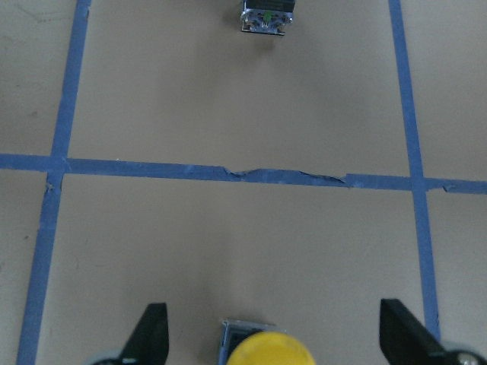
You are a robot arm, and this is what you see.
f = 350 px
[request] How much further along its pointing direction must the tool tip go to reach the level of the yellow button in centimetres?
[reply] Roughly 2.3 centimetres
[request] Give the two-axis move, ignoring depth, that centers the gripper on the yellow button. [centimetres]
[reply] Left by 0.0 centimetres, then down by 3.2 centimetres
